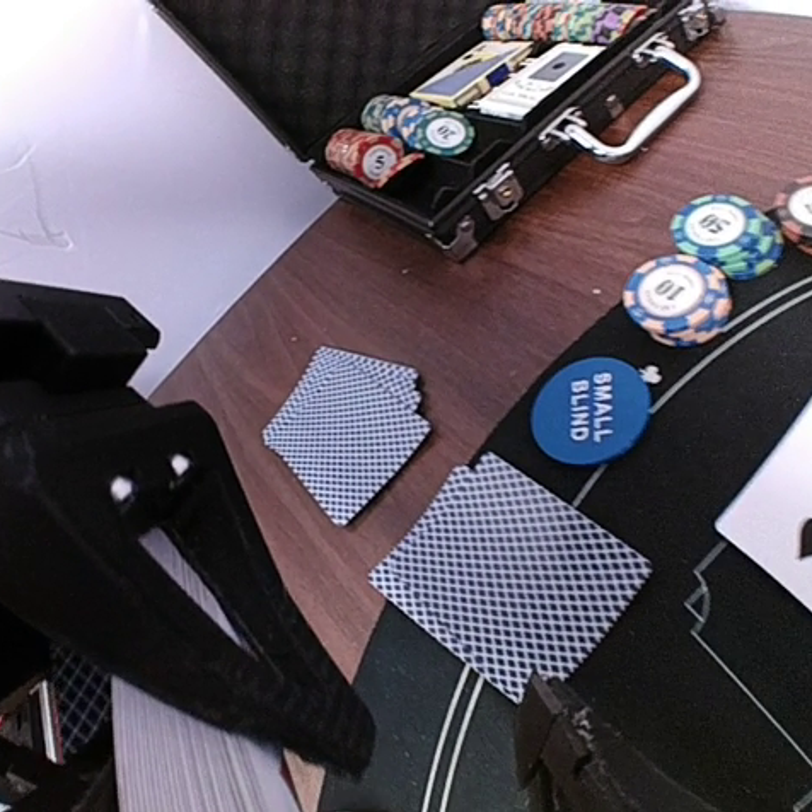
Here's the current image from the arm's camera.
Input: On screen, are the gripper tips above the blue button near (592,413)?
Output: No.
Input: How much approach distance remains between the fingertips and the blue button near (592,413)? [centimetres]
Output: Along where the gripper points, the separation between its tips and the blue button near (592,413) is 13 cm.
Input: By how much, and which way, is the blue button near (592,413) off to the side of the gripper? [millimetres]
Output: The off-center distance of the blue button near (592,413) from the gripper centerline is 93 mm to the right.
